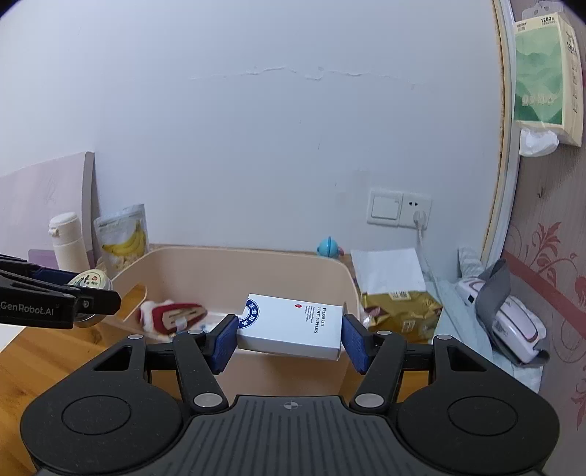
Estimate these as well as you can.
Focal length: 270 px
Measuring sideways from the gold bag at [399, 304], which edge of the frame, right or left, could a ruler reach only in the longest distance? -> left
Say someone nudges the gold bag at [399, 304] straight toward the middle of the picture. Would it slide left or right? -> left
